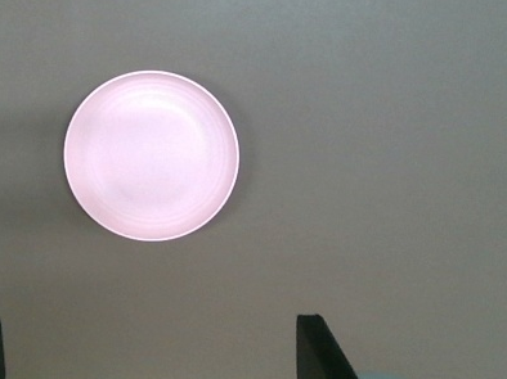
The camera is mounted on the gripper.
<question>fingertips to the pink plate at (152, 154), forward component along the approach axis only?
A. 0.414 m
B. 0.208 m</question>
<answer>A. 0.414 m</answer>
